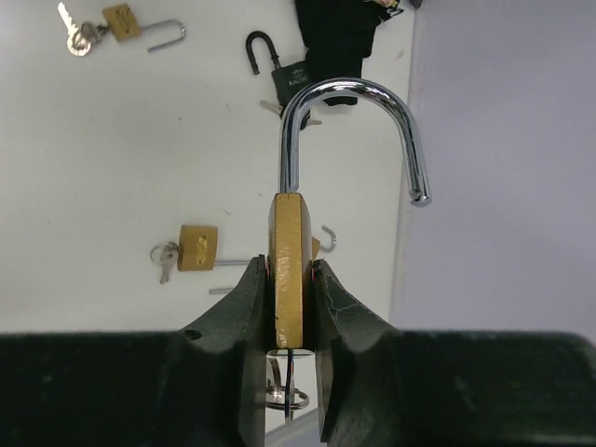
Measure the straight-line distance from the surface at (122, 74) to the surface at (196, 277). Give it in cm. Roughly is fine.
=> 25
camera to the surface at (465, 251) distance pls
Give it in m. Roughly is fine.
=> 0.64
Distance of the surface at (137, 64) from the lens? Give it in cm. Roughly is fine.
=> 39
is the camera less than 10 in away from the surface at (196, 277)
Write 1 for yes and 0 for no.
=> 0
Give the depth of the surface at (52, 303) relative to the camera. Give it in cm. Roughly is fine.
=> 37
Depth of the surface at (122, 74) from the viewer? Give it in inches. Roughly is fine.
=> 15
